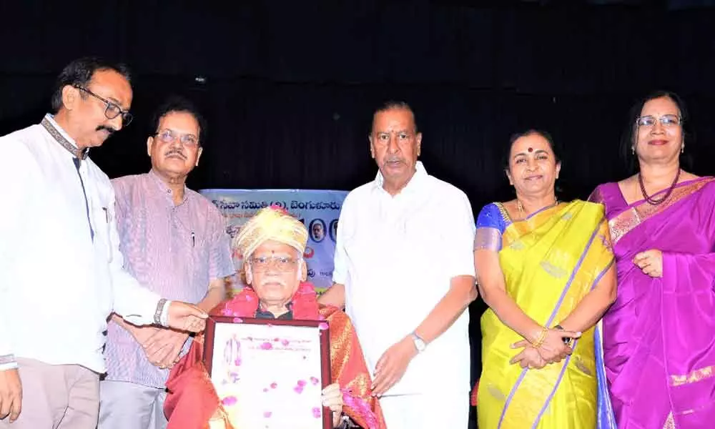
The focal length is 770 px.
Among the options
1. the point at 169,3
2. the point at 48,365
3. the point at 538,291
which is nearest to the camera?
the point at 48,365

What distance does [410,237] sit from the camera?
10.6 feet

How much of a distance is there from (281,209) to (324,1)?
4.12 meters

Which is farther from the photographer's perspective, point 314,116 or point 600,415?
point 314,116

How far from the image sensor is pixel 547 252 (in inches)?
122

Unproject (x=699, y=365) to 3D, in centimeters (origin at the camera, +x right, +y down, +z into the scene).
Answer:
(137, 61, 308)

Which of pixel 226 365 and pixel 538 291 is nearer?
pixel 226 365

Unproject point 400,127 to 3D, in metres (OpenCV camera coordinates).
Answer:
(0.19, -0.37, 3.29)

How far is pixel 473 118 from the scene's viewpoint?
23.5ft

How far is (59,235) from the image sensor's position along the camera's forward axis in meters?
2.44

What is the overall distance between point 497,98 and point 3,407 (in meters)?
5.70

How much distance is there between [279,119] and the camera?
22.5 feet

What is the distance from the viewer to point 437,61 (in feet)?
22.3

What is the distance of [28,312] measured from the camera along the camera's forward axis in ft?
7.77

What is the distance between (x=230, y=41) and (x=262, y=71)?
1.20 ft

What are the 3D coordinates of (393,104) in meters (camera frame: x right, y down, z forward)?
(0.16, -0.48, 3.33)

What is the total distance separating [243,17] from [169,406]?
177 inches

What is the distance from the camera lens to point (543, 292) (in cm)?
305

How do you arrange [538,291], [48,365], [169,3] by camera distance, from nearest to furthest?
[48,365] < [538,291] < [169,3]

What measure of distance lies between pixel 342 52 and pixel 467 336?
155 inches

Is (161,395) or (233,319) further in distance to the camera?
(161,395)

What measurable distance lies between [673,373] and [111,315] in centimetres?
225

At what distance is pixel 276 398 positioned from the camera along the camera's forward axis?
246 centimetres
